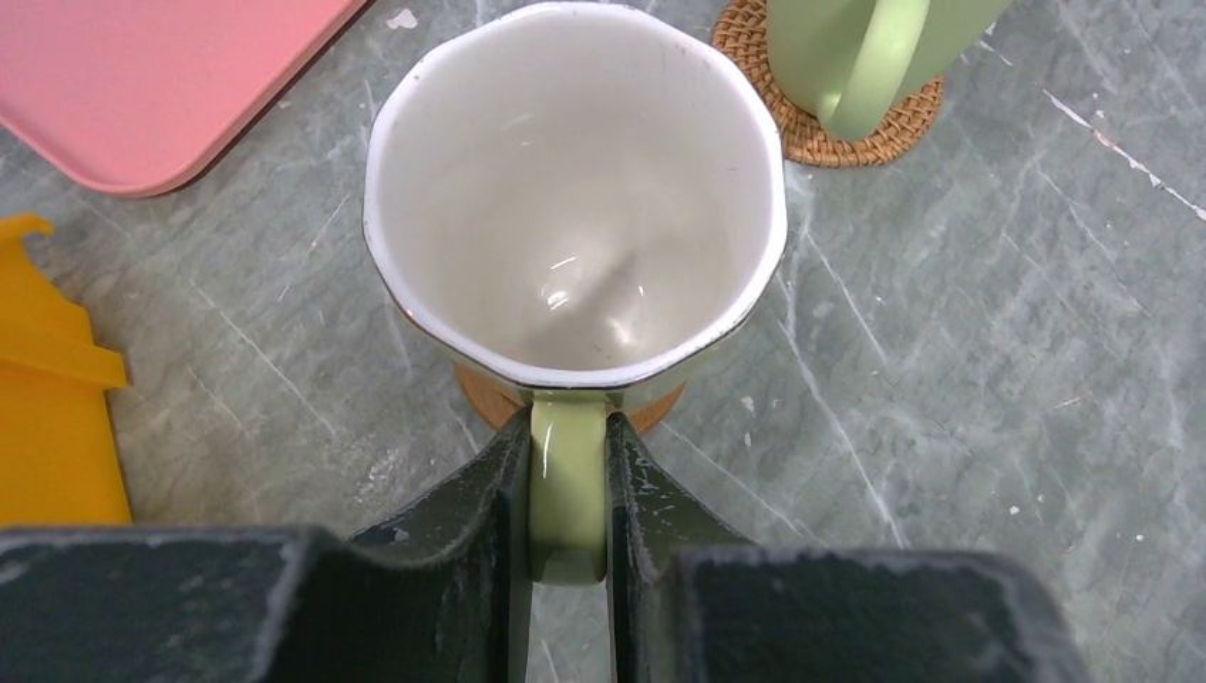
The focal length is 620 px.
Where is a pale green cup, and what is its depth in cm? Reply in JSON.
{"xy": [575, 212], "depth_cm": 17.0}
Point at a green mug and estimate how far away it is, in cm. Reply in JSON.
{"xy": [889, 57], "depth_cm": 15.9}
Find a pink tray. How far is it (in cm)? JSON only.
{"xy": [140, 78], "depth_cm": 25.8}
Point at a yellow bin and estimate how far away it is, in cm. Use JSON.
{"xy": [60, 473], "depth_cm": 19.1}
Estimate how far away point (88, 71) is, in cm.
25.9
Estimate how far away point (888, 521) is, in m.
0.219
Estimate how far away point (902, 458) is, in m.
0.224
